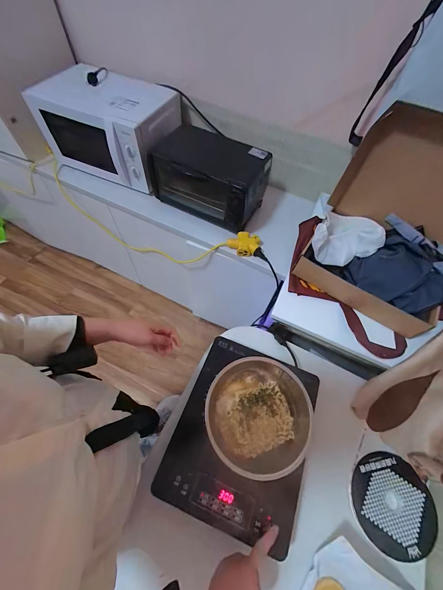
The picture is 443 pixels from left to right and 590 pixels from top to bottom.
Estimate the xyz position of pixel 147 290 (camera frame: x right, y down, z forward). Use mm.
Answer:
(-469, -30, 1494)

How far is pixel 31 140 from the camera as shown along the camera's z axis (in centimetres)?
87.9

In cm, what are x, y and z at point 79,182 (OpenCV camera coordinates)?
(-57.6, -46.0, 95.9)

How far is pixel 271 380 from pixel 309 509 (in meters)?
0.280

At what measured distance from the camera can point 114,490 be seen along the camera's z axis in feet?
1.177

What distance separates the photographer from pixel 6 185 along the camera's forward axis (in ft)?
3.722

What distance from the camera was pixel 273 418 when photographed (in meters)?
0.493

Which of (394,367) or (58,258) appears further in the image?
(58,258)

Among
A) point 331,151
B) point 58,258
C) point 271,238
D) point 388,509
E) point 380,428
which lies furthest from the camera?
point 58,258

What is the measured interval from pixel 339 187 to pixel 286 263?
0.432 m

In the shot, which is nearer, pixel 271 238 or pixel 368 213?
pixel 368 213

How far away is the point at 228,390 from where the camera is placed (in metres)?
0.523

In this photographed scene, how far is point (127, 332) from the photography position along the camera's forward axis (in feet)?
1.483

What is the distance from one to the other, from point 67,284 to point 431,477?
5.813 ft

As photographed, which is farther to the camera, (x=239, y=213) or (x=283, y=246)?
(x=283, y=246)

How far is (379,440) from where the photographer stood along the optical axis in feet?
1.875

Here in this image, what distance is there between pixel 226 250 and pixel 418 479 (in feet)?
2.552

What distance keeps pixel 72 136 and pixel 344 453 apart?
125.6 cm

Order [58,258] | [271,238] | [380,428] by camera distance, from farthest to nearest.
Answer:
1. [58,258]
2. [271,238]
3. [380,428]

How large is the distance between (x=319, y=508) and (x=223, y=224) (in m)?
0.817

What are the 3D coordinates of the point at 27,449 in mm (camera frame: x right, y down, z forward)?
(-162, 130, 198)

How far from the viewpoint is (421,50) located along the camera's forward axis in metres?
0.494

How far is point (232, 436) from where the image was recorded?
18.70 inches
